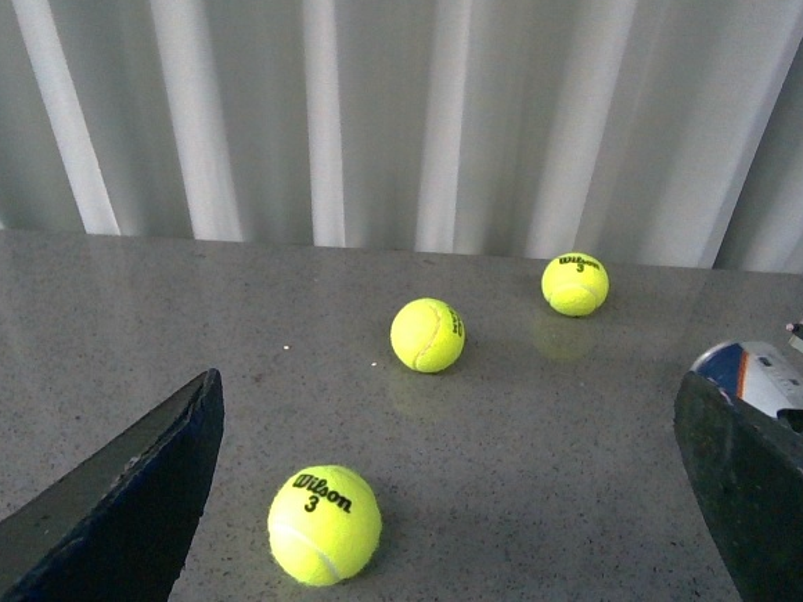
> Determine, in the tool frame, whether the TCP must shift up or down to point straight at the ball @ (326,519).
down
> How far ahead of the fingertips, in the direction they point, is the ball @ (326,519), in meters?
roughly 0.122 m
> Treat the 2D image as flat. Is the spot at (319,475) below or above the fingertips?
below
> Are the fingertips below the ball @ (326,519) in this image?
no
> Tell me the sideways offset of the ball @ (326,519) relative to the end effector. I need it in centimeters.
4.7 cm left
